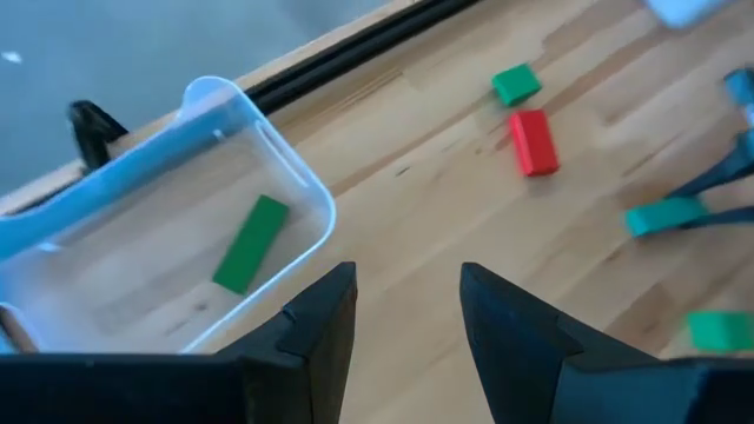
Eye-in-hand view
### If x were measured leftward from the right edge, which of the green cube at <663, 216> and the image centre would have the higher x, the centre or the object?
the centre

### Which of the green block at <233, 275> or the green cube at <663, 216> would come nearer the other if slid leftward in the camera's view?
the green cube

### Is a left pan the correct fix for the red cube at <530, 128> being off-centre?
no

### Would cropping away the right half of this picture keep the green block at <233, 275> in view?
yes

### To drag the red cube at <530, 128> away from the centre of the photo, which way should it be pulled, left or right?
right

